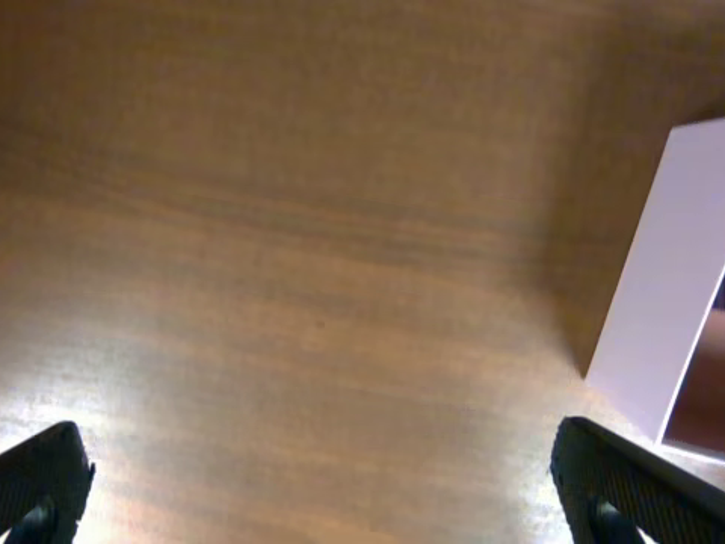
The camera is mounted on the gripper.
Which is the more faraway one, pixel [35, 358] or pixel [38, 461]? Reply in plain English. Pixel [35, 358], by depth.
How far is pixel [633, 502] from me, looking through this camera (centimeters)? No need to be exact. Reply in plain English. 8 cm from the camera.
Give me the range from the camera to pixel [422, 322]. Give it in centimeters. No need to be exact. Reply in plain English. Around 38 cm.
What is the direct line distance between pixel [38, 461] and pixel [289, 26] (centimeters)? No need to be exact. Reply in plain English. It comes to 33 cm.
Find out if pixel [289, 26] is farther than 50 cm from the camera no
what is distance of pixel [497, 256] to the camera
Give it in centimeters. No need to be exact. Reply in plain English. I'd estimate 37 cm.
